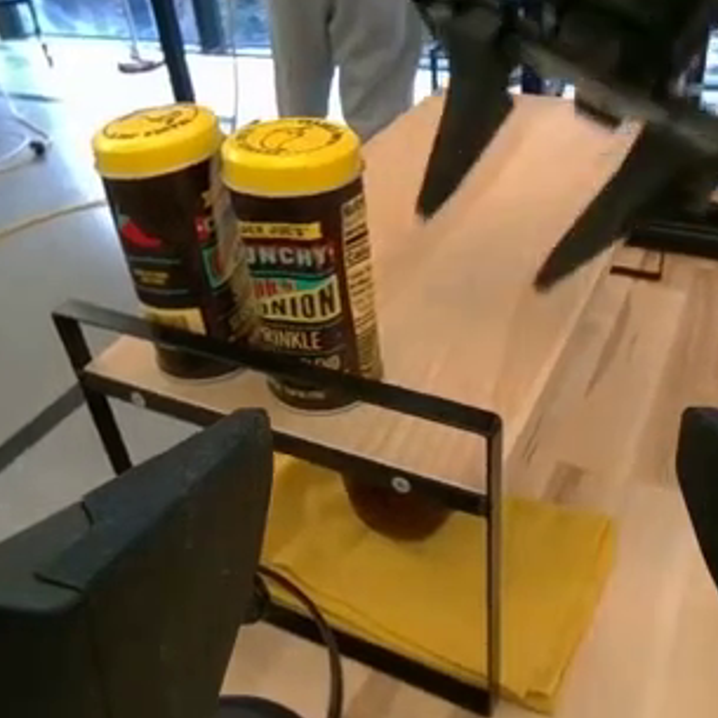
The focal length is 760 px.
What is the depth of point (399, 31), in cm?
150.8
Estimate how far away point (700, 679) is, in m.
0.36
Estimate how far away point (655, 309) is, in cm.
60.8
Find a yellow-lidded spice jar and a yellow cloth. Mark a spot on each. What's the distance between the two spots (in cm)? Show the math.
Yellow-lidded spice jar: at (158, 144), depth ≈ 27.2 cm
Yellow cloth: at (399, 592), depth ≈ 40.2 cm
Gap in the image plane ≈ 22.4 cm
Depth gap = 40.2 − 27.2 = 13.0 cm
Total distance = √(gap in the image plane² + depth gap²) = √(22.4² + 13.0²) = 25.9 cm
